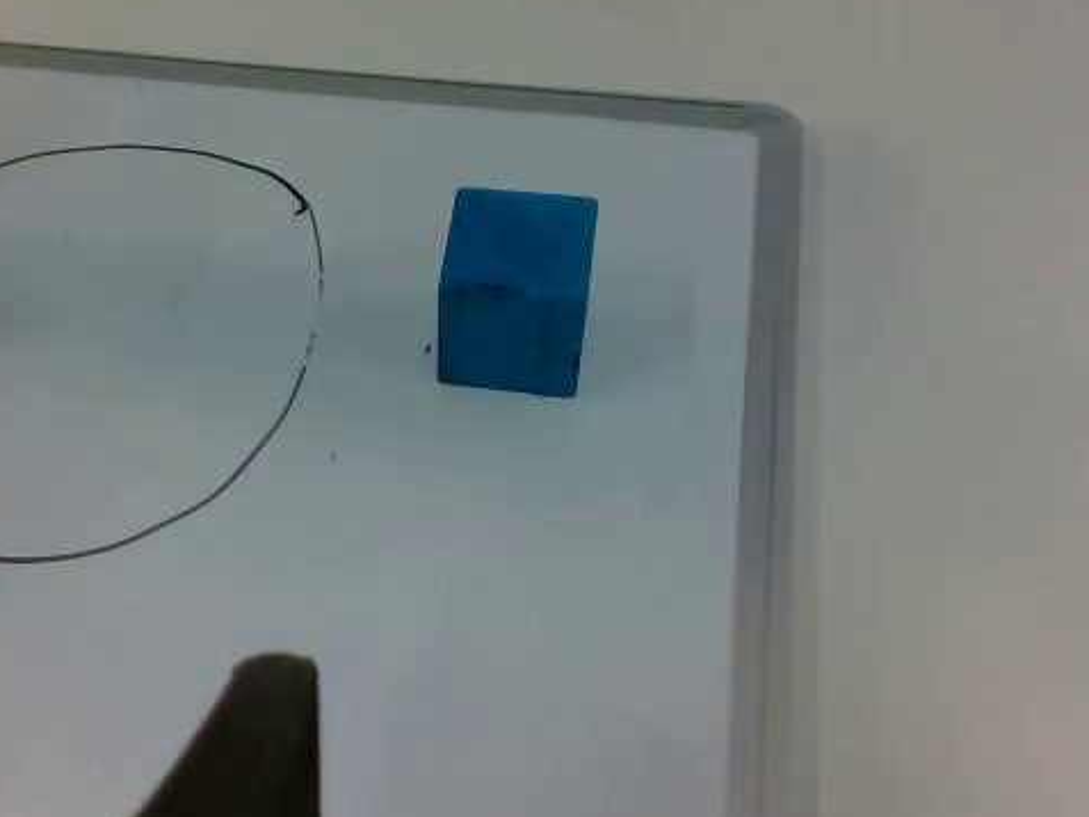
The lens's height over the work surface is 37 cm.
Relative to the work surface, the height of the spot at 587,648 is 0 cm.
